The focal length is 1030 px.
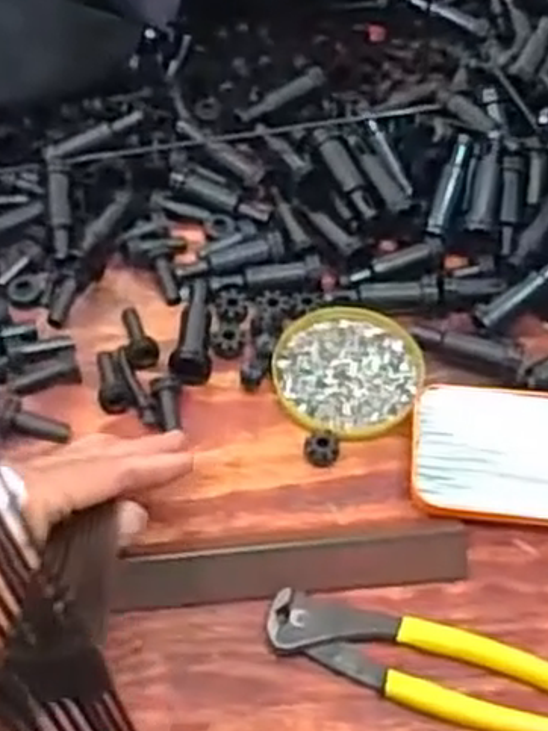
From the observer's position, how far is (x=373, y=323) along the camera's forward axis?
60.7 cm

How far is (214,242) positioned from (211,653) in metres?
0.259

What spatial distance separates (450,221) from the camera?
636 mm

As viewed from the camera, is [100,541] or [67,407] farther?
[67,407]

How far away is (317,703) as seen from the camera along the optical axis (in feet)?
1.579

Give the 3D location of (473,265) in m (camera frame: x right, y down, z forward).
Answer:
(0.123, -0.062, 0.636)

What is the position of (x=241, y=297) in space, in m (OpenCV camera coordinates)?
(-0.019, -0.040, 0.612)

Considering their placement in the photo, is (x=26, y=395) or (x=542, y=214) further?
(x=542, y=214)

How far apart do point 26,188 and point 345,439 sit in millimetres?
263

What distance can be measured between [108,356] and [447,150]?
0.813ft

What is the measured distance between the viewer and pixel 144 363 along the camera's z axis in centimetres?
58.8

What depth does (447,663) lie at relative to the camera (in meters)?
0.492

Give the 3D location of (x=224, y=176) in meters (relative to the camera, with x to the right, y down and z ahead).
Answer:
(-0.032, -0.122, 0.669)

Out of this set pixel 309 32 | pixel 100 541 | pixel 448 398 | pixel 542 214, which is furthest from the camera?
pixel 309 32

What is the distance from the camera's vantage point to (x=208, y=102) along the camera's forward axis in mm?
715

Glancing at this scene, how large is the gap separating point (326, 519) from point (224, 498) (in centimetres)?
5.5

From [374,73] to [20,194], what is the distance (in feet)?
0.881

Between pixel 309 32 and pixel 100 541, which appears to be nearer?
pixel 100 541

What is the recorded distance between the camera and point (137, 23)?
0.708 metres

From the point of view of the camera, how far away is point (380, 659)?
0.490 metres

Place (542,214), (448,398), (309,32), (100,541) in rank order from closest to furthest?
1. (100,541)
2. (448,398)
3. (542,214)
4. (309,32)

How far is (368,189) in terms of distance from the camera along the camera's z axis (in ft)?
2.095

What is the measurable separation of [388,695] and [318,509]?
0.103 m
